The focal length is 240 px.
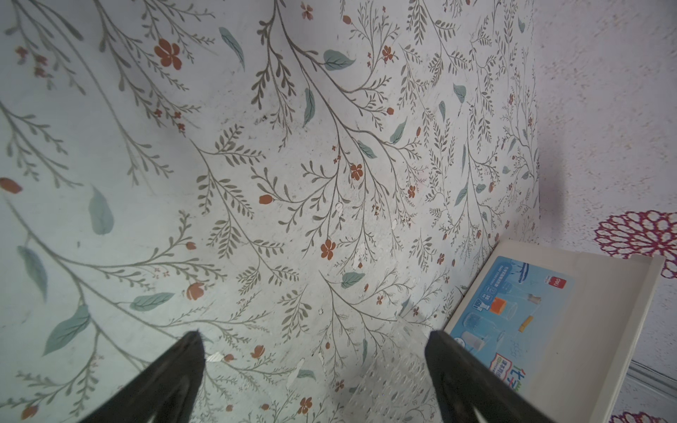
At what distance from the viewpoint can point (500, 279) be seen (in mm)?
387

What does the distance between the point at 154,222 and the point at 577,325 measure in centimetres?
47.3

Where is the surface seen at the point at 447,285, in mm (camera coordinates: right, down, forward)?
(204, 112, 372)

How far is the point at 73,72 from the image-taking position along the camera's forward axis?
120 millimetres

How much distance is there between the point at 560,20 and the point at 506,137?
0.175m

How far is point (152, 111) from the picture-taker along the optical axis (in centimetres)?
14.0

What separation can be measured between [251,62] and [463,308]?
1.450 ft

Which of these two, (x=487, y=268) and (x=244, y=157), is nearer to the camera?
(x=244, y=157)

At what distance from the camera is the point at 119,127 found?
0.438 ft

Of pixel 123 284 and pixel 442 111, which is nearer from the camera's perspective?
pixel 123 284

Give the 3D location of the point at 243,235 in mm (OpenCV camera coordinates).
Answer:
(-58, 19, 183)

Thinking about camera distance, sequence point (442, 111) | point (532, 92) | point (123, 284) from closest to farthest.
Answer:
1. point (123, 284)
2. point (442, 111)
3. point (532, 92)

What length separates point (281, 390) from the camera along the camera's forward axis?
0.233 m

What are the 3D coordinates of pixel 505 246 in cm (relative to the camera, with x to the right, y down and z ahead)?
(33.6, 6.3, 42.4)

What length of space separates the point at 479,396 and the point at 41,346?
21.4 cm

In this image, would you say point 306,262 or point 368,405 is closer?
point 306,262

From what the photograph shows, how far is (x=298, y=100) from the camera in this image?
0.610ft

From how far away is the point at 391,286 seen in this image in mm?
295

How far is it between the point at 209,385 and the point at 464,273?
39.2cm

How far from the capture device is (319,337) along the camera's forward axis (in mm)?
246

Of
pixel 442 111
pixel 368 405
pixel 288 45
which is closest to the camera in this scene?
pixel 288 45

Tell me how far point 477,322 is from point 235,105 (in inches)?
16.89

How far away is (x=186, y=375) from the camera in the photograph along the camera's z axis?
80mm
